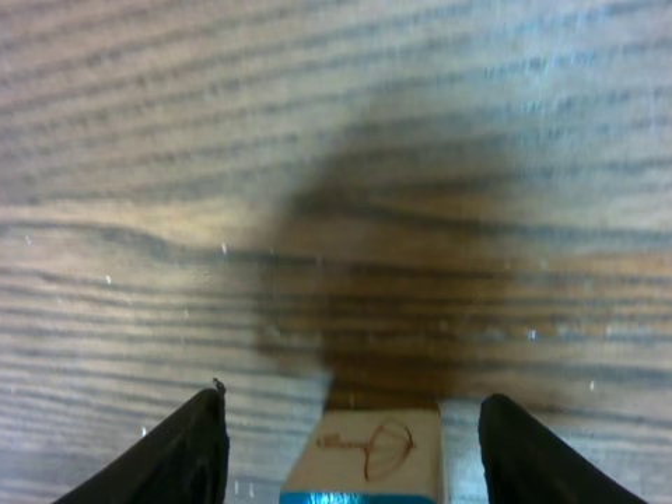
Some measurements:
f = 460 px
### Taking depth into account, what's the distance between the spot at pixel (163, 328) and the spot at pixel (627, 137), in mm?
119 mm

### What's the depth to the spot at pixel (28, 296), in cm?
13.1 cm

